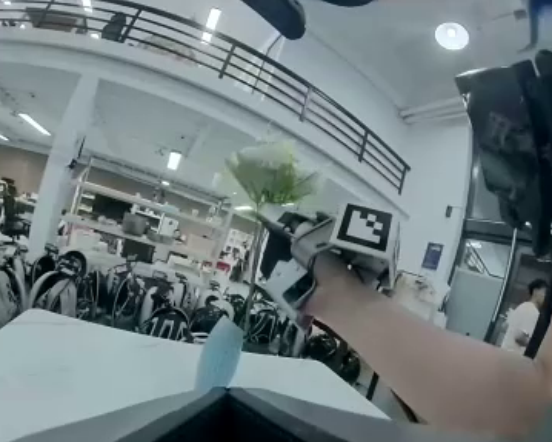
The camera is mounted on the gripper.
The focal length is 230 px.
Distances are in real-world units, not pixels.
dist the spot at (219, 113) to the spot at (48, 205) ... 83.1 inches
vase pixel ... (222, 353)
